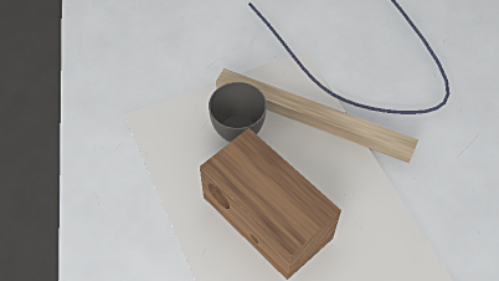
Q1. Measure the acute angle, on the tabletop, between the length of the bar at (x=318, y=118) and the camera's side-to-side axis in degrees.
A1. About 25 degrees.

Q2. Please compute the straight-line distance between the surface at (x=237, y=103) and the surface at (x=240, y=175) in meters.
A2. About 0.14 meters.

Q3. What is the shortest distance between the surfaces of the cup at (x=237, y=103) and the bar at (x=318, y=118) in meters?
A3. About 0.01 meters.

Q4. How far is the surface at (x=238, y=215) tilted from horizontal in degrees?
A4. About 90 degrees.

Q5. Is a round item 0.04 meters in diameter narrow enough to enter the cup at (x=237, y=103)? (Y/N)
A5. Y.

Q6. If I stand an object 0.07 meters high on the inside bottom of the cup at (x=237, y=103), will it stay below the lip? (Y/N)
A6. N.

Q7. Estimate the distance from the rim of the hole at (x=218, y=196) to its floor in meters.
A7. About 0.01 meters.

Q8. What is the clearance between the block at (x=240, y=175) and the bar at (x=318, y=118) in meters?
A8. About 0.07 meters.

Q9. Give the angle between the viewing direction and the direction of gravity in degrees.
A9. About 33 degrees.

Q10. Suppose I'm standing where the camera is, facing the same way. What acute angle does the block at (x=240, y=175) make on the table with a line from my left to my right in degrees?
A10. About 47 degrees.

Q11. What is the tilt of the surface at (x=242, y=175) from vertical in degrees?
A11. About 90 degrees.

